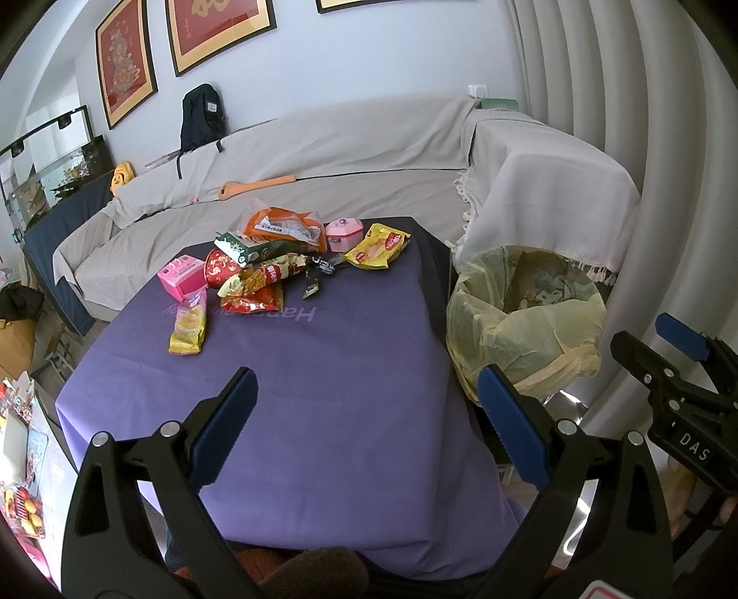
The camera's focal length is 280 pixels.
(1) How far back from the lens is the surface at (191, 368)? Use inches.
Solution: 11.3 inches
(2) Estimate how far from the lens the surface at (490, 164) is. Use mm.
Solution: 543 millimeters
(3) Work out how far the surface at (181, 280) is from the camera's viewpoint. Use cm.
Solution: 39.4 centimeters
